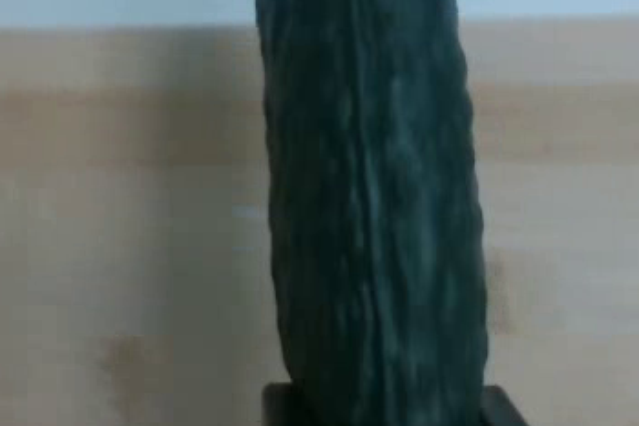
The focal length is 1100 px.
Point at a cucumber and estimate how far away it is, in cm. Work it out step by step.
Position in the image: (375, 214)
Edges: (270, 217), (478, 203)
Apparent span = √((478 - 270)² + (217 - 203)²) = 208 px
Actual span ≈ 3.0 cm
Depth = focal length · actual span / apparent span = 1100 · 3.0 / 208 = 15.9 cm
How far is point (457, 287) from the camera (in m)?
0.15
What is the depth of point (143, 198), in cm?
29.7
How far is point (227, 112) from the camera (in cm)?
30.4
